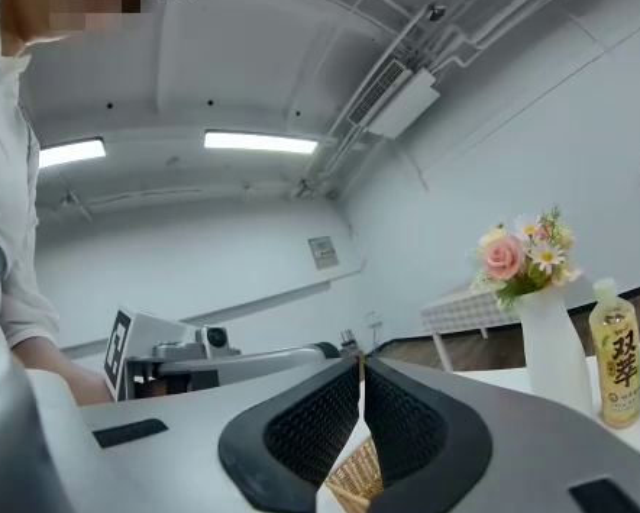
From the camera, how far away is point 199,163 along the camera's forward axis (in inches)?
100.36

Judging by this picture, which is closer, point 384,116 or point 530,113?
point 530,113

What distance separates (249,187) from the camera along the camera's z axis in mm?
2856

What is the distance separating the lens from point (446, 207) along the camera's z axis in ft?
7.444

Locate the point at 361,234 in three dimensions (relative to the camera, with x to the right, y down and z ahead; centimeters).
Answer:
(69.7, -38.3, 364.2)

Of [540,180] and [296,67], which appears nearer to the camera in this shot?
[540,180]

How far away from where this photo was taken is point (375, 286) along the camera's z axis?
3537 millimetres

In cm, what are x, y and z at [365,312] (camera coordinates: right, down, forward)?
(73.5, 93.0, 348.0)

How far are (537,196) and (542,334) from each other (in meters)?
2.241

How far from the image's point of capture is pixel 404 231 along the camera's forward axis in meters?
2.865

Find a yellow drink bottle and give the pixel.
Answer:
[613,355]

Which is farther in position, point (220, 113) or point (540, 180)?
point (220, 113)

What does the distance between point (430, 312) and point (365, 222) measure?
2.196 m

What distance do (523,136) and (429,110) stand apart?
121.7cm

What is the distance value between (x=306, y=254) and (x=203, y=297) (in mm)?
1546

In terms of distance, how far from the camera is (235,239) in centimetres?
294.1

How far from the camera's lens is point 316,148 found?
246.8 centimetres

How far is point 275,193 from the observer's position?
338.0cm
